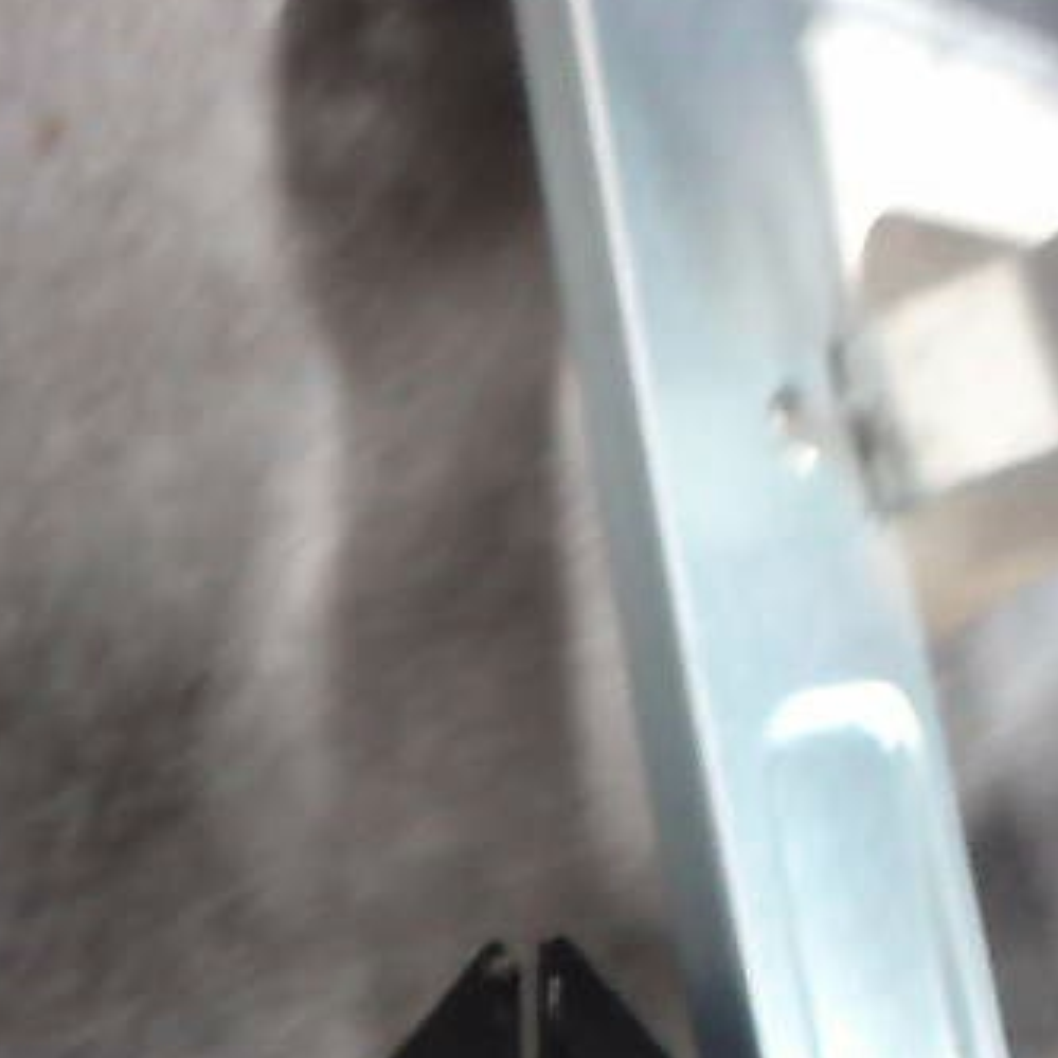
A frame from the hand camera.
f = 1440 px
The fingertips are 0.02 meters off the tabletop.
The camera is 0.12 meters above the tabletop.
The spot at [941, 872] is 0.05 meters above the tabletop.
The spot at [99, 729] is 0.00 meters above the tabletop.
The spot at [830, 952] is 0.05 meters above the tabletop.
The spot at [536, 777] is 0.00 meters above the tabletop.
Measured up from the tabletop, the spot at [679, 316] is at 0.04 meters.
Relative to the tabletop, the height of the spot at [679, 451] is 0.05 meters.
